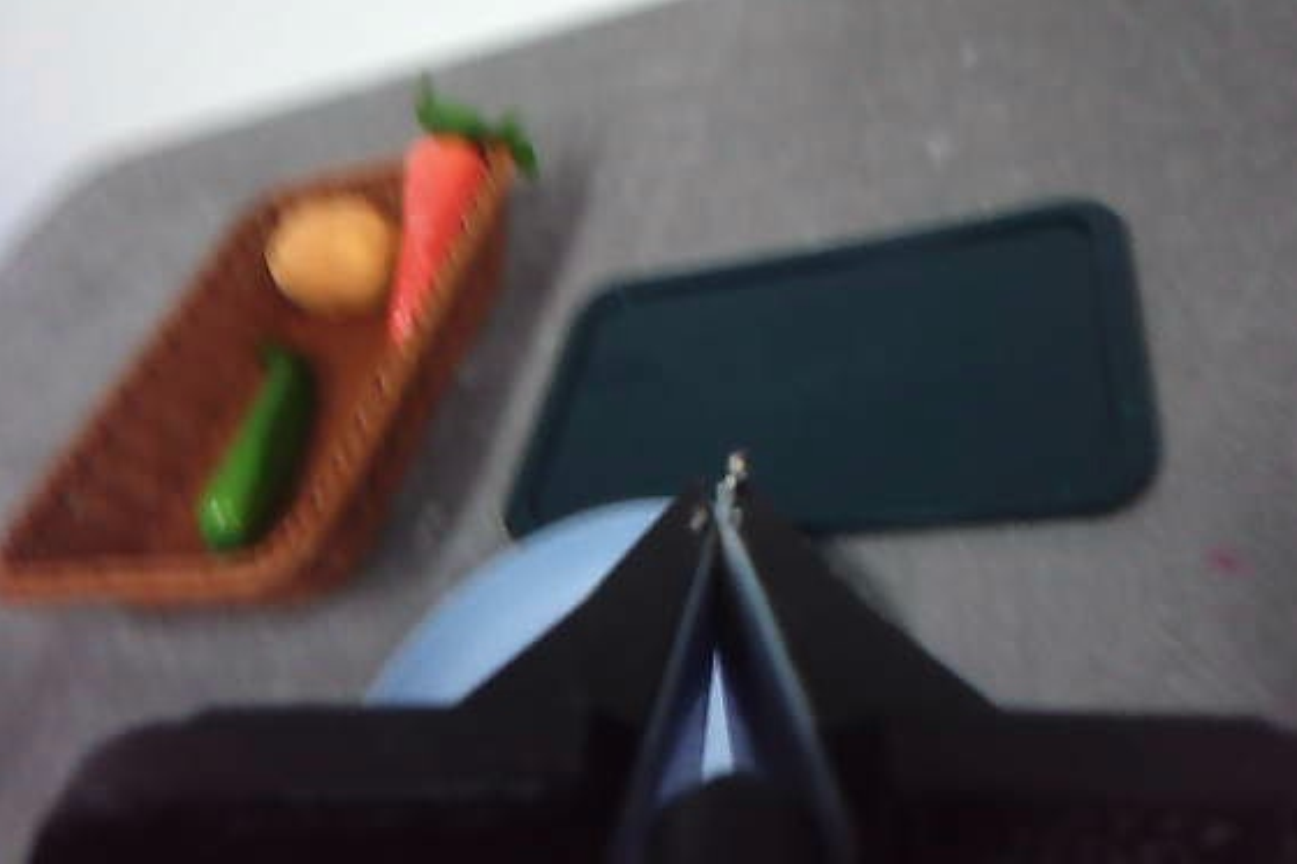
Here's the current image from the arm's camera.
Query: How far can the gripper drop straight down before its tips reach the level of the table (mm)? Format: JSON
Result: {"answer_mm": 227}
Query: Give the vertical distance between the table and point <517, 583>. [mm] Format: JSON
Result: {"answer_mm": 19}
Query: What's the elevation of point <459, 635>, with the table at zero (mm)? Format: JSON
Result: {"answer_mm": 19}
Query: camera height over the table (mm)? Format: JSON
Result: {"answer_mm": 331}
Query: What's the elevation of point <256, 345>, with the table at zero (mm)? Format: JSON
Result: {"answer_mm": 27}
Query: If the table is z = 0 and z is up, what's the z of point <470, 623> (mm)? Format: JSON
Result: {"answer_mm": 18}
